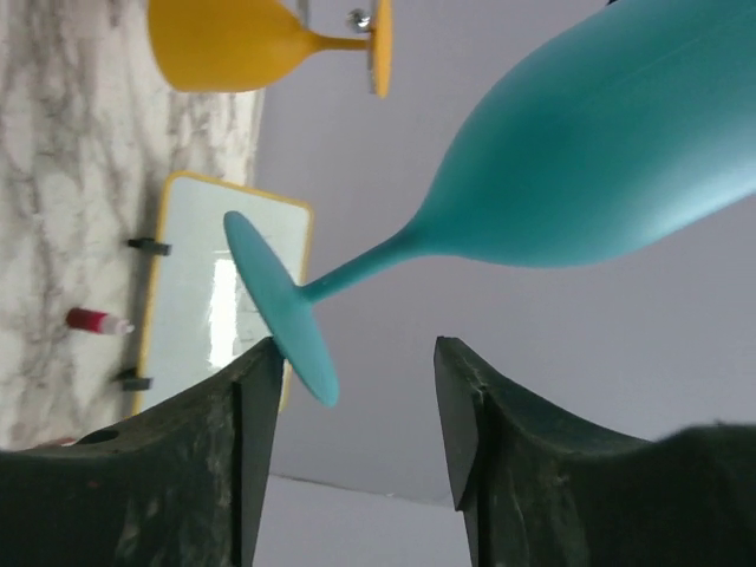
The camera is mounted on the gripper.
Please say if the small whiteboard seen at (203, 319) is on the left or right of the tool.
left

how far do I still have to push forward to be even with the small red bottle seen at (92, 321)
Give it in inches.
6.4 in

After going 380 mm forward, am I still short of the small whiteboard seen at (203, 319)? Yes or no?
no

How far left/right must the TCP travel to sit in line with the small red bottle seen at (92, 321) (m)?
left: 0.251 m

